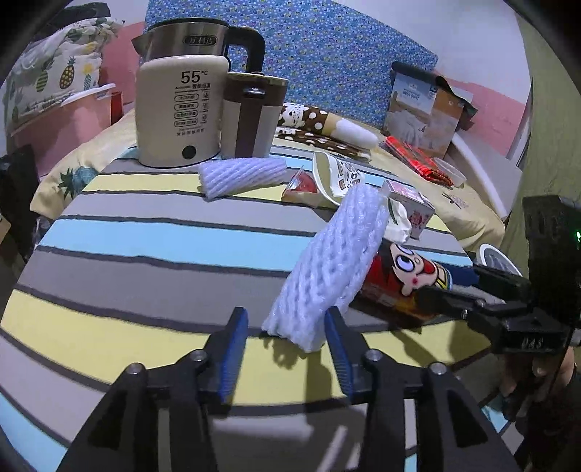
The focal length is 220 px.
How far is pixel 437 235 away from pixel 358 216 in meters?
0.248

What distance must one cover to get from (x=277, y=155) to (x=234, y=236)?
0.722 ft

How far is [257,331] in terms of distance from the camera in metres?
0.140

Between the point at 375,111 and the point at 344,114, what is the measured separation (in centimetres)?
24.5

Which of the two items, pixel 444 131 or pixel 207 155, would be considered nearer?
pixel 207 155

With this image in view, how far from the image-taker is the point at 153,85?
0.575ft

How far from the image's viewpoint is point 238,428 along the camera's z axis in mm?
93

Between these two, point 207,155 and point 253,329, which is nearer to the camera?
point 253,329

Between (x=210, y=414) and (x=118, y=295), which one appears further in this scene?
(x=118, y=295)

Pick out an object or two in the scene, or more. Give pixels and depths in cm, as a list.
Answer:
- striped counter (145, 261): 15.4 cm

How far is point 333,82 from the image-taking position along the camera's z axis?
1080 millimetres

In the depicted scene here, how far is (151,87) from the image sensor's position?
0.580 feet

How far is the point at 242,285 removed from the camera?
0.163m

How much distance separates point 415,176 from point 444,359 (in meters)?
0.820

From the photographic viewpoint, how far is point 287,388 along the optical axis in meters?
0.117

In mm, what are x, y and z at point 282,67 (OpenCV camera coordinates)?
(-32, -1104, 976)

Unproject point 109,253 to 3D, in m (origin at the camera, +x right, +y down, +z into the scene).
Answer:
(-0.154, -0.001, 0.147)

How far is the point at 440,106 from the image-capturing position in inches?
32.46
